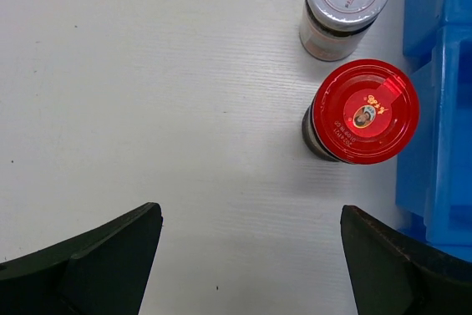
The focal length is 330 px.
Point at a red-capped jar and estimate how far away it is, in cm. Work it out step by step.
Pixel: (361, 119)
Opposite edges: (338, 161), (392, 65)
Size in pixels = sqrt((392 - 338)**2 + (161 - 65)**2) = 110 px
Physical size ~ 6.7 cm
Depth = focal length * physical size / size in pixels = 330 * 6.7 / 110 = 20.1 cm
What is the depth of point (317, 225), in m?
0.344
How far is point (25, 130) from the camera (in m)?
0.358
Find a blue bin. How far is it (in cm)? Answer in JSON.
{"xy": [466, 164], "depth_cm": 32.9}
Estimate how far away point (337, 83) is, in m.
0.204
